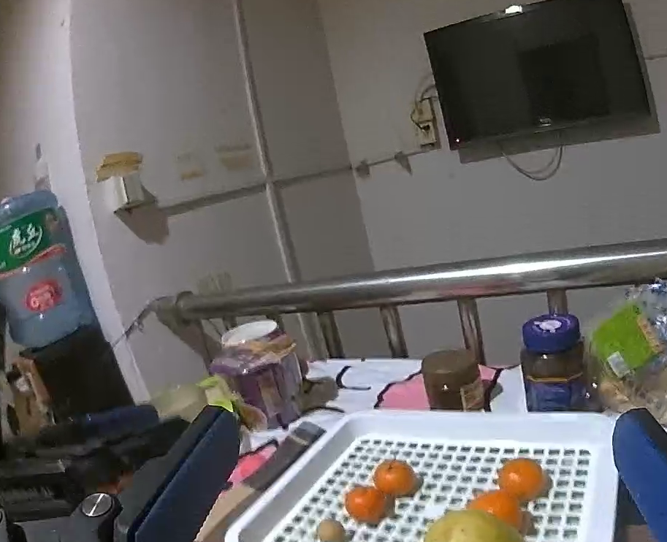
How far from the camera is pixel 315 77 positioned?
179.1cm

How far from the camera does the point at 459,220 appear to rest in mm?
1749

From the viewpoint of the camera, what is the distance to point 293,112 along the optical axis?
5.475 ft

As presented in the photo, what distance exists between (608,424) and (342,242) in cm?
155.5

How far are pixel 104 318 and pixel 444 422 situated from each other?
39.35 inches

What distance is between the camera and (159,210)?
1.193 meters

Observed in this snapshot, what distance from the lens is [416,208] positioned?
1.843 meters

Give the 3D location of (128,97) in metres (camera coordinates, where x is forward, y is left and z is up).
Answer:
(1.104, 0.595, 0.476)

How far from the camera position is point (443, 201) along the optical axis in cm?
176.9

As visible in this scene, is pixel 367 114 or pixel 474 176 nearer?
pixel 474 176

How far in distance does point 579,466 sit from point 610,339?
5.71 inches

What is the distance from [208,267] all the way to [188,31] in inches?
30.31

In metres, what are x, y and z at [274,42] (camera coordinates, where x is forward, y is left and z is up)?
(1.587, 0.263, 0.880)

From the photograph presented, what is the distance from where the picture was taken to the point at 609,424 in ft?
1.158

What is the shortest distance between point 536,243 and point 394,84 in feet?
2.859

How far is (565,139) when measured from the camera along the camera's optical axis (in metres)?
1.417

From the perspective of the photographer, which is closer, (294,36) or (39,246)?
(39,246)

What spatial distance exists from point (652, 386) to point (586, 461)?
0.108m

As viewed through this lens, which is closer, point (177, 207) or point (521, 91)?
point (177, 207)

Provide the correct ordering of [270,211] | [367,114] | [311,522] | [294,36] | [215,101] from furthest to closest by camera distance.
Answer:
[367,114], [294,36], [270,211], [215,101], [311,522]

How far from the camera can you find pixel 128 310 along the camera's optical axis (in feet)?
3.582

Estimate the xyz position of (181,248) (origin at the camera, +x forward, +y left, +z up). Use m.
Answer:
(1.244, 0.440, 0.064)

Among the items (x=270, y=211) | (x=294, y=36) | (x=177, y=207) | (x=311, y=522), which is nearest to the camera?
(x=311, y=522)
